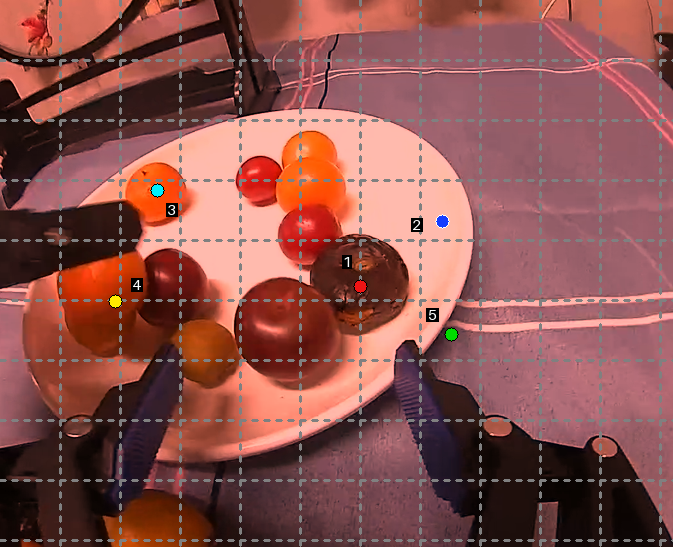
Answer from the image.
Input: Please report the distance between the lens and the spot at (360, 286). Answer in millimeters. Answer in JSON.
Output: {"value_mm": 164}
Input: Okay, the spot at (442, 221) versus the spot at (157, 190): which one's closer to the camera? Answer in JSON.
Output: {"value": "spot at (442, 221)"}
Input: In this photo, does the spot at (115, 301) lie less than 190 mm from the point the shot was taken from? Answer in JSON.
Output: {"value": true}
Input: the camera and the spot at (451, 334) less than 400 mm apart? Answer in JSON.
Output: {"value": true}
